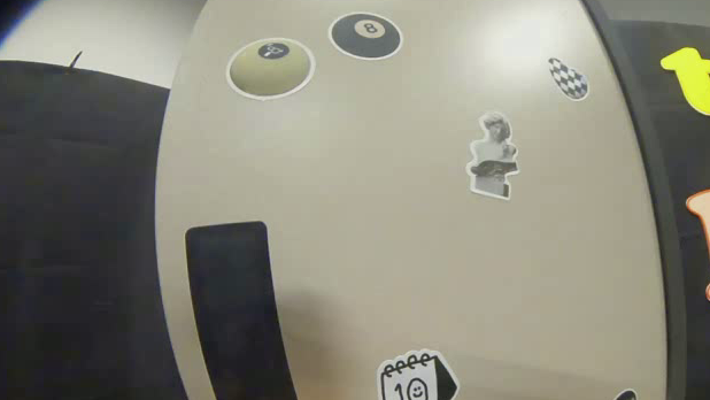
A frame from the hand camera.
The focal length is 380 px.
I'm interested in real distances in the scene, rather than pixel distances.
- measured distance pixel (670, 83) to pixel (650, 151): 73.1 centimeters
- measured depth of pixel (685, 137): 60.2 centimeters
- nearer of pixel (670, 83) and pixel (187, 206): pixel (187, 206)
- pixel (650, 151) camera depth: 24.5 centimeters
